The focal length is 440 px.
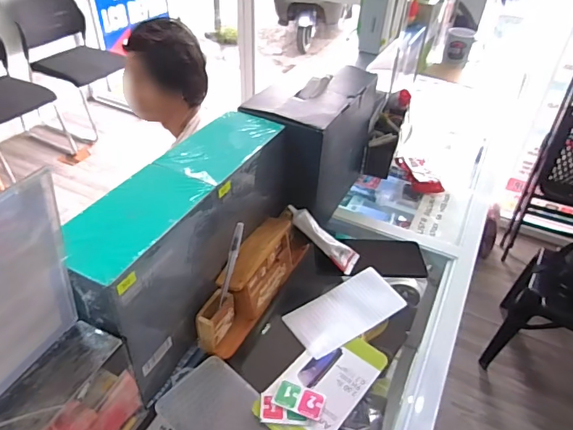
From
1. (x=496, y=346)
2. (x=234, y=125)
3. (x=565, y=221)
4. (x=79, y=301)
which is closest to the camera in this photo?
(x=79, y=301)

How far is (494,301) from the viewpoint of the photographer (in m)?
1.987

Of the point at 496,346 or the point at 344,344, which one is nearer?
the point at 344,344

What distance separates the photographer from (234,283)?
53.0cm

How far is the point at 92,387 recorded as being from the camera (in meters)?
0.406

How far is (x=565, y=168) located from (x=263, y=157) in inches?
76.69

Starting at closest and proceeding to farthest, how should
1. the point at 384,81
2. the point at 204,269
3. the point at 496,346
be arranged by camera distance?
1. the point at 204,269
2. the point at 384,81
3. the point at 496,346

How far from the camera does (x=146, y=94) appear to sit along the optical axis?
1146mm

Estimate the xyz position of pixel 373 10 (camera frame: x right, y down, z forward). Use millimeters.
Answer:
(149, -352, 758)

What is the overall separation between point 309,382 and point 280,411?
5.3cm

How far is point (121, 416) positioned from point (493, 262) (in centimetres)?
213.6

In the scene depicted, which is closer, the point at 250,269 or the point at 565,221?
the point at 250,269

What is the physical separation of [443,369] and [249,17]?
2.313m

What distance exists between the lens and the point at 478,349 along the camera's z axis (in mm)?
1736

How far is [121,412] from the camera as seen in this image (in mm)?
442

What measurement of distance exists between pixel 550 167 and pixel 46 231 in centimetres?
228.3

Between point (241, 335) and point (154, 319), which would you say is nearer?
point (154, 319)

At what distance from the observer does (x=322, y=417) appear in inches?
18.90

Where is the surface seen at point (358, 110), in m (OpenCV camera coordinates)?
(0.111, -0.161, 0.680)

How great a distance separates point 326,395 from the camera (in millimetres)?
503

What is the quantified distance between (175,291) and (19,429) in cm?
18.9

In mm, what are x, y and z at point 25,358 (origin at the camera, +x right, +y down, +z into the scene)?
(-212, 116, 359)

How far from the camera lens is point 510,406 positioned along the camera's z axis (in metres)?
1.549
